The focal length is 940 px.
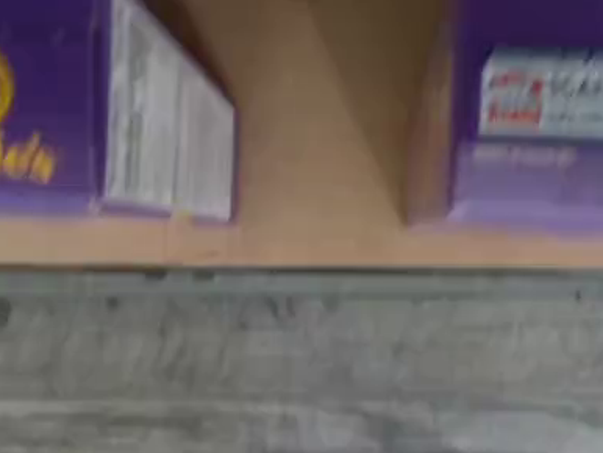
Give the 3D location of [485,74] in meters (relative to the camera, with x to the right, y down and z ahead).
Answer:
(0.034, -0.028, 0.173)

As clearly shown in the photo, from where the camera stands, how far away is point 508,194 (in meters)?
0.174

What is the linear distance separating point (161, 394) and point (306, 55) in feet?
0.586

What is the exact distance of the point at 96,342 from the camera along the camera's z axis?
1.483 feet

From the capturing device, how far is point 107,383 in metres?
0.451

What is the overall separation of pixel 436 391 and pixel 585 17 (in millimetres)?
294

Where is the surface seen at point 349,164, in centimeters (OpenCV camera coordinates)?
(1.9, -2.5, 37.7)

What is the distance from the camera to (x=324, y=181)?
37.7 cm

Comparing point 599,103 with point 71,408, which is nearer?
point 599,103

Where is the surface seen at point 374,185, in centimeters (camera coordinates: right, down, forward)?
(2.9, -1.7, 37.6)

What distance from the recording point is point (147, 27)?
0.214m

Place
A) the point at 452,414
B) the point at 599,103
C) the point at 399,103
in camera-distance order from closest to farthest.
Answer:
the point at 599,103, the point at 399,103, the point at 452,414

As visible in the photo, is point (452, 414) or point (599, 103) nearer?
point (599, 103)

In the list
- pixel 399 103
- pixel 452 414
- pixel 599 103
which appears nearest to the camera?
pixel 599 103

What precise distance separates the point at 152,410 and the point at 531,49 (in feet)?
1.057

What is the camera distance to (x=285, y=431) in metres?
0.446

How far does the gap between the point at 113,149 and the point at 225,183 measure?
15.5 cm

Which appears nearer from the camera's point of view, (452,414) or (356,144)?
(356,144)

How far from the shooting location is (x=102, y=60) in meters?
0.182

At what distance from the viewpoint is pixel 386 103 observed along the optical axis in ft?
1.231

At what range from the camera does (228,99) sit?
378 millimetres

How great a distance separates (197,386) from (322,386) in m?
0.059

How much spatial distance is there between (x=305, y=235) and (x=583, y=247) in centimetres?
11.1
